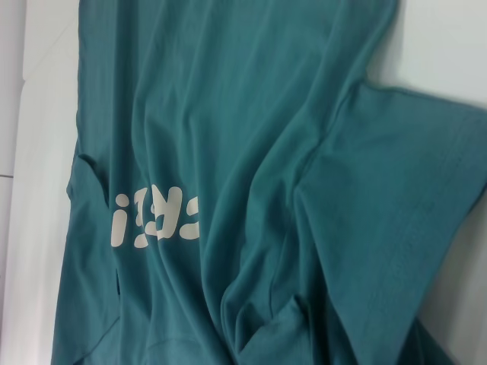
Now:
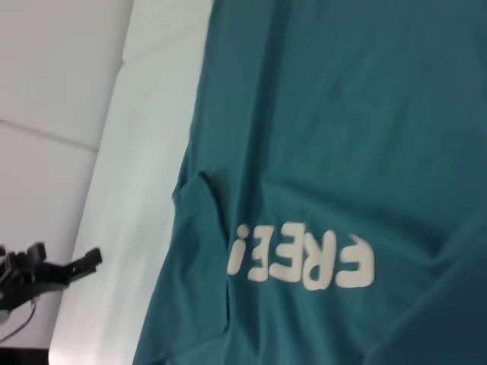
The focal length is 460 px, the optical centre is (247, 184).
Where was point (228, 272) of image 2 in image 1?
[112, 245]
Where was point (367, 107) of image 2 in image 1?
[203, 32]
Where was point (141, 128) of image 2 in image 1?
[43, 137]
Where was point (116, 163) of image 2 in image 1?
[29, 180]
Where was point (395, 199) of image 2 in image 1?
[235, 113]
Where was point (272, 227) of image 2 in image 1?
[145, 188]
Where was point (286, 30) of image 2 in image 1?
out of view
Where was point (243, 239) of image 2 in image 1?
[124, 208]
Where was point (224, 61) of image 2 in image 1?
[94, 41]
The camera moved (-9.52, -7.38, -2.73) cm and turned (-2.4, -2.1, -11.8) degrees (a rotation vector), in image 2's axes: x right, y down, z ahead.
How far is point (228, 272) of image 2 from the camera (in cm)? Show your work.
Match in image 1: (112, 245)
Lens distortion: small
Corrected for the turn = (112, 245) rotated by (2.4, 2.1, 11.8) degrees = (123, 198)
Shift in x = 123 − 228 = -105 px
Pixels from centre = 123 − 247 = -124 px
Depth = (focal length × move right − pixels from centre × move ahead) / shift = (460 × (-9.52) − (-124) × (-2.73)) / (-105) = (-4379.2 − 338.52) / (-105) = -4717.72 / (-105) = 44.9 cm
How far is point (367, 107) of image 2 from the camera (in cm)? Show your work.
Match in image 1: (203, 32)
Lens distortion: small
Corrected for the turn = (203, 32) rotated by (2.4, 2.1, 11.8) degrees = (254, 7)
Shift in x = 254 − 367 = -113 px
Pixels from centre = 254 − 247 = 7 px
Depth = (focal length × move right − pixels from centre × move ahead) / shift = (460 × (-9.52) − 7 × (-2.73)) / (-113) = (-4379.2 − (-19.11)) / (-113) = -4360.09 / (-113) = 38.6 cm
